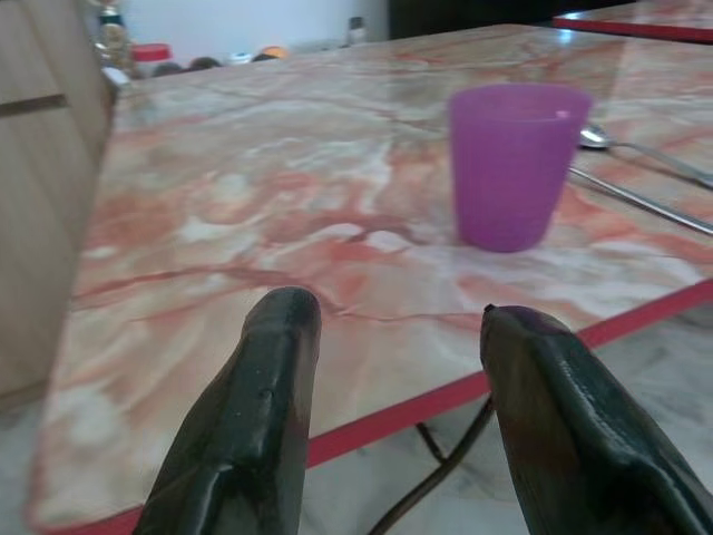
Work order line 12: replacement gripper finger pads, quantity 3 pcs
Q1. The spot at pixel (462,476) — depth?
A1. 88.0 cm

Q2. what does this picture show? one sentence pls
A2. It shows two dark gripper fingers facing a marbled table that has a purple cup and some metal cutlery on it.

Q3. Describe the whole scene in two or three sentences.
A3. A dark two-fingered gripper is open in front of a marbled red and cream tabletop with a red edge. A purple cup stands on the right side with metal cutlery beside it, including a spoon. Some blurry small items sit along the far left end, and a dark cable runs below the table edge.

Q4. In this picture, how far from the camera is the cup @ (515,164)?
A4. 22.4 cm

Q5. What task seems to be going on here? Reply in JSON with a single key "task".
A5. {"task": "possibly reaching for the purple cup on the table with the open gripper"}

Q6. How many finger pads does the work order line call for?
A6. It calls for 3 pcs.

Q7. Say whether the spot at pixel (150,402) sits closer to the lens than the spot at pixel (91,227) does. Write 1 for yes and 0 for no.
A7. 1

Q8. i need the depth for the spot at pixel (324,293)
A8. 25.1 cm

